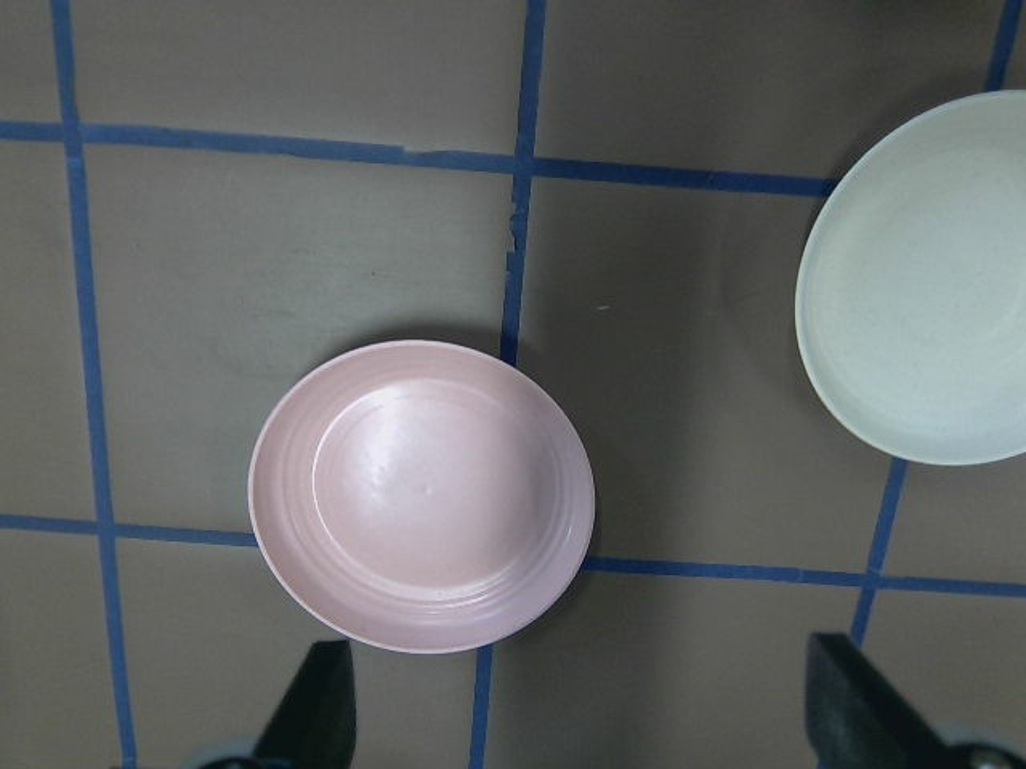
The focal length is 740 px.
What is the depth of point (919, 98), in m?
0.390
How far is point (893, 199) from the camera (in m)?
0.399
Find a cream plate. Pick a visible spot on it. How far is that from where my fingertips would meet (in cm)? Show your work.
Where the fingertips would meet: at (574, 653), depth ≈ 16.0 cm
Cream plate: at (922, 281), depth ≈ 41.3 cm
Forward = object depth - fingertip depth = 41.3 - 16.0 = 25.3 cm
Right of the fingertips ≈ 21.3 cm
Down from the fingertips ≈ -11.7 cm
Total distance = √(forward² + right² + down²) = √(25.3² + 21.3² + (-11.7)²) = 35.1 cm
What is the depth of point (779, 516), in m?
0.463
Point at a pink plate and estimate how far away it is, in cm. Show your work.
Pixel: (420, 499)
Edges: (249, 496), (593, 496)
Size in pixels = 593 - 249 = 344 px
Real size ≈ 20.3 cm
Depth = focal length · real size / size in pixels = 740 · 20.3 / 344 = 43.7 cm
